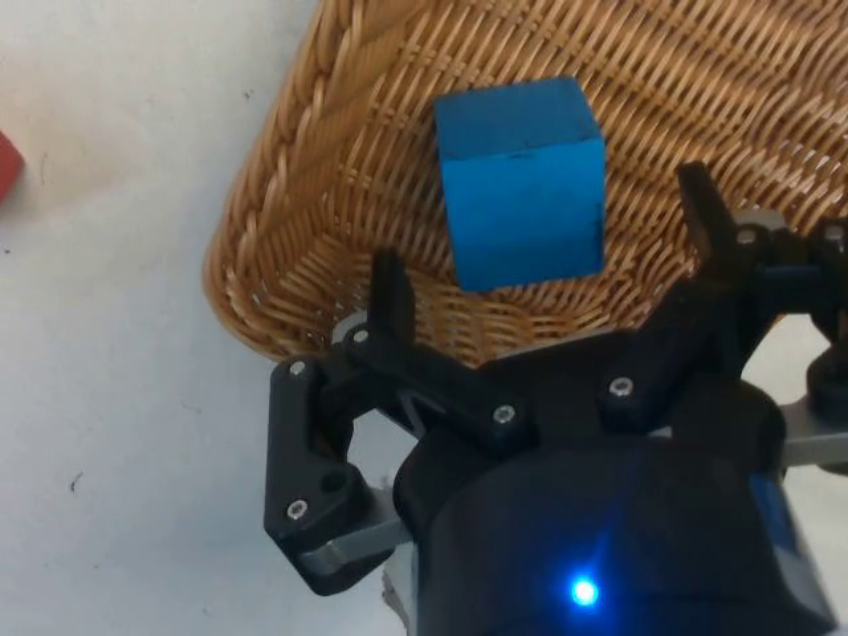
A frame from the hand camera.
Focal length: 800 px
- Which is horizontally closer to the image's right edge, the blue block at (520, 146) or the red block at (9, 158)?
= the blue block
- A person faces the camera. To push the red block at (9, 158) toward the blue block at (520, 146), which way should they slide it, their right or left?
= left
